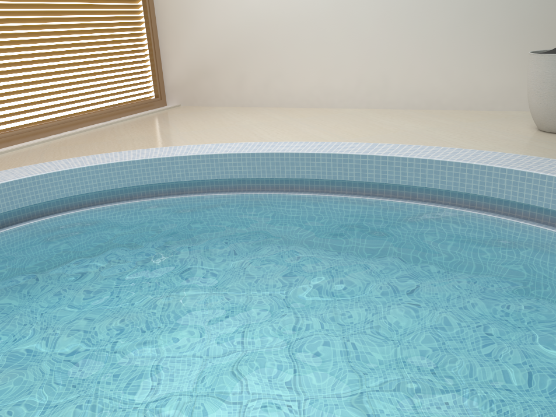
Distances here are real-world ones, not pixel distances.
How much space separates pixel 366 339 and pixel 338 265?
2.27ft

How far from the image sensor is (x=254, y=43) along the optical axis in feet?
20.8

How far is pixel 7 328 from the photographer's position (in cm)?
237

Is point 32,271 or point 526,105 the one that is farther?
point 526,105

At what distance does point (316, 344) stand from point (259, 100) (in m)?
4.86

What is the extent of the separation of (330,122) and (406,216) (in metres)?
2.17

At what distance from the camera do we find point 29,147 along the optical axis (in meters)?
4.95

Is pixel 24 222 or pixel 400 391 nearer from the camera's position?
pixel 400 391

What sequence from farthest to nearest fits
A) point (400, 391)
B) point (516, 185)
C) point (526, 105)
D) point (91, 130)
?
point (91, 130) → point (526, 105) → point (516, 185) → point (400, 391)

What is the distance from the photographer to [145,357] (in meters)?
2.09

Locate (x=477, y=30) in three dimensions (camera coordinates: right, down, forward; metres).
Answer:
(2.03, -1.81, 5.23)

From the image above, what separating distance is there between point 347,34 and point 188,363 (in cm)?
470

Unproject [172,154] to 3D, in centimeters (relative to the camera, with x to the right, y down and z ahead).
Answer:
(-81, -41, 398)

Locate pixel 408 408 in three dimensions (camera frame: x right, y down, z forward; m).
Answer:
(0.44, 0.67, 1.73)

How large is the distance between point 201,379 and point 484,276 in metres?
1.49

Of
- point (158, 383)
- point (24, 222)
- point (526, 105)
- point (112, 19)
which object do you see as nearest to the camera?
point (158, 383)

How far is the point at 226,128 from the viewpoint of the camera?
535 centimetres

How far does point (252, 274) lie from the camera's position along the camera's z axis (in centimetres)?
274

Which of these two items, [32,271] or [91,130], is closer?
[32,271]

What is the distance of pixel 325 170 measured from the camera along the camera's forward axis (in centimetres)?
382

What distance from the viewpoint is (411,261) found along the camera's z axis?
9.09 ft

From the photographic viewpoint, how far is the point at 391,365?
1.95m

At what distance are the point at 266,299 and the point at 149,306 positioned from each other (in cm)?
56
